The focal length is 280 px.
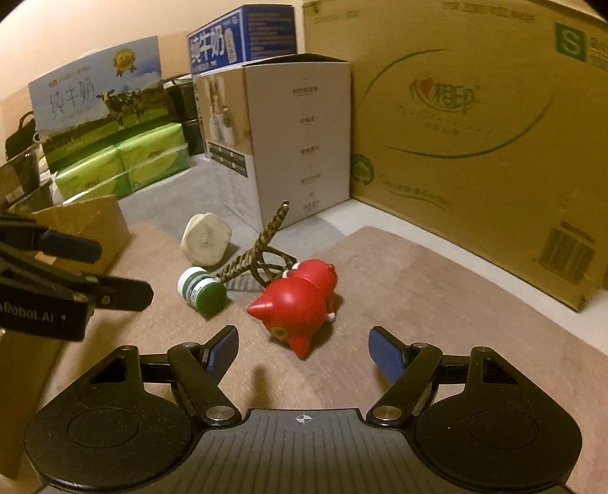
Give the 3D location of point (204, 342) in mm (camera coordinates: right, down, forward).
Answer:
(-77, 62, 203)

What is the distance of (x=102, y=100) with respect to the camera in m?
0.363

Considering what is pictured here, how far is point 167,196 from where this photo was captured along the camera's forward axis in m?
0.417

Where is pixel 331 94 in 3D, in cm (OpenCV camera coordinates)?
(3.0, -18.0, 26.5)

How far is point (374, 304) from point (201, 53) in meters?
0.487

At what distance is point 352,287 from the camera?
0.242 m

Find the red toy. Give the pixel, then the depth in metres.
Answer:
[300, 300], 0.184 metres

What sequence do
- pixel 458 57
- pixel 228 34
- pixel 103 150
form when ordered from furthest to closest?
pixel 103 150, pixel 228 34, pixel 458 57

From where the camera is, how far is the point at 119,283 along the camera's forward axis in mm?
127

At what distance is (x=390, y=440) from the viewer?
1.89 inches

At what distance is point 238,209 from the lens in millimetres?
336

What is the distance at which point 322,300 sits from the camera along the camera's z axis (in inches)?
7.60

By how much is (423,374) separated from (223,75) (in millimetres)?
282

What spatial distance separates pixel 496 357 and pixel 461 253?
0.222 metres

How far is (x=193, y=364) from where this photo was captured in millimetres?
79

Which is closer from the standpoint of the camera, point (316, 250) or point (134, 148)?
point (316, 250)

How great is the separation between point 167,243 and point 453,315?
311 mm

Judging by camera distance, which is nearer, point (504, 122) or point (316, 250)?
point (504, 122)
